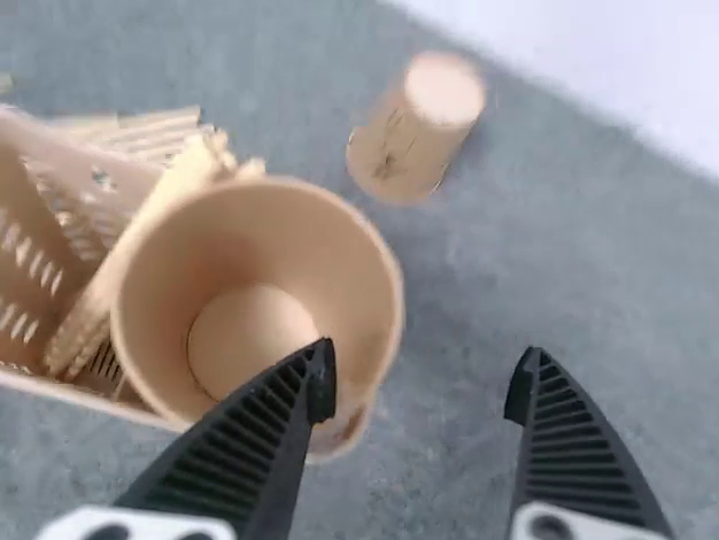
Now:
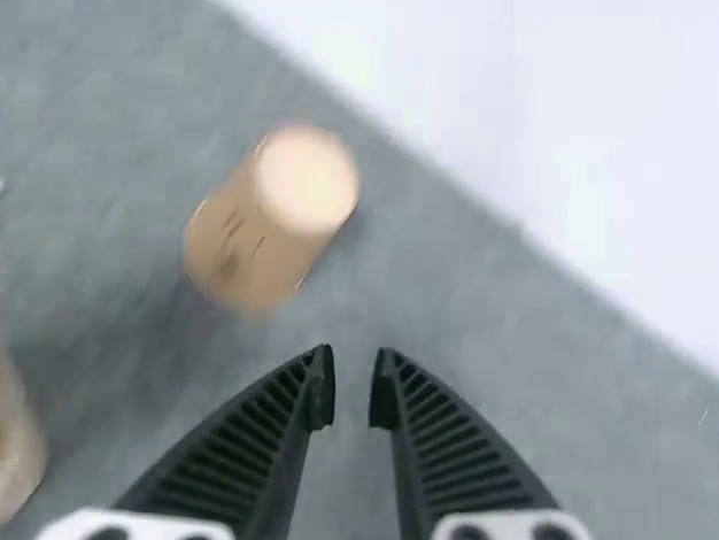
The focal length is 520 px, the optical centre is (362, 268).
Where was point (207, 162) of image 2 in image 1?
[357, 89]
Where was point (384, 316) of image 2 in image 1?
[512, 212]
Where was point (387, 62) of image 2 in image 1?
out of view
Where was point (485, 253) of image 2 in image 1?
[605, 157]
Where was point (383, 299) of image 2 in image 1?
[510, 198]
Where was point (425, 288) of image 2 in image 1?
[548, 189]
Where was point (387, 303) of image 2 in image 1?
[514, 202]
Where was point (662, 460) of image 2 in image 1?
out of view
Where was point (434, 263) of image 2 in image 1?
[556, 167]
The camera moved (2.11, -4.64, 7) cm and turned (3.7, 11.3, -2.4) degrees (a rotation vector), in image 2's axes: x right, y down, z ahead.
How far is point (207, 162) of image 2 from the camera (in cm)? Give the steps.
In image 1: (357, 89)
Lens distortion: small
Without the rotation = (357, 89) rotated by (-3.7, -11.3, 2.4) degrees = (261, 121)
Disparity in x = 261 - 207 = 54 px
Pixels from centre = 261 - 362 = -101 px
Depth = (focal length * move right - pixels from centre * move ahead) / disparity = (520 * 2.11 - (-101) * 7) / 54 = (1097.2 - (-707)) / 54 = 1804.2 / 54 = 33.4 cm
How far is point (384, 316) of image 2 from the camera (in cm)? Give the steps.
In image 1: (512, 212)
Lens distortion: small
Without the rotation = (512, 212) rotated by (-3.7, -11.3, 2.4) degrees = (407, 251)
Disparity in y = 251 - 316 = -65 px
Pixels from centre = 251 - 268 = -17 px
Depth = (focal length * move down - pixels from centre * move ahead) / disparity = (520 * (-4.64) - (-17) * 7) / (-65) = (-2412.8 - (-119)) / (-65) = -2293.8 / (-65) = 35.3 cm
